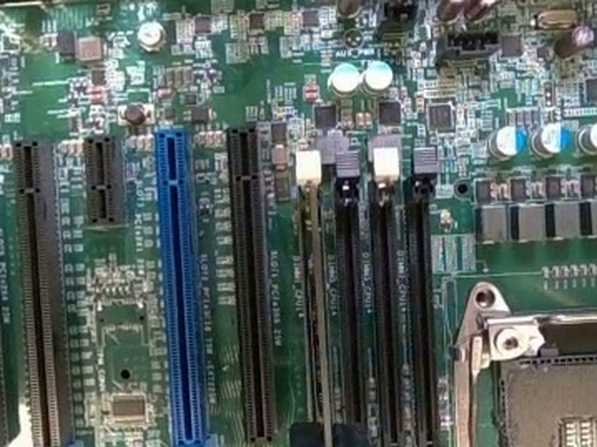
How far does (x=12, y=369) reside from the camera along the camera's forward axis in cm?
19.1

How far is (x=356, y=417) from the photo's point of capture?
19.1 cm

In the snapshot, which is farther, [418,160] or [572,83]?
[572,83]

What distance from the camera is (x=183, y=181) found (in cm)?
18.6

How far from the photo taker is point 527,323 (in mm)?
191

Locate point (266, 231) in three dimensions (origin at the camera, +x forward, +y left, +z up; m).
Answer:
(0.194, 0.009, -0.003)

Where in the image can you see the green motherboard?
[127, 336]

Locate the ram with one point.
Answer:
(320, 303)

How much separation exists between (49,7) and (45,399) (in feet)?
0.381

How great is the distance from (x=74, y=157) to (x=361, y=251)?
90mm

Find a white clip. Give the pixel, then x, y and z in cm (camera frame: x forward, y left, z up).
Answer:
(310, 165), at (17.8, -0.3, 1.5)

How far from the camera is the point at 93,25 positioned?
19.6cm

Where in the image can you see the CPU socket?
(596, 427)

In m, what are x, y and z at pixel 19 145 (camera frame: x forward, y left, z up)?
(0.186, 0.080, 0.022)

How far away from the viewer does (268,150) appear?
195 millimetres

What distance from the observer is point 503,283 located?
0.195m

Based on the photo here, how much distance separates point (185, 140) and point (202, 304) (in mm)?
48

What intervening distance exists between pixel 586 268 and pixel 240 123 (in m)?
0.111

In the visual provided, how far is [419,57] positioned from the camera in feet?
0.645
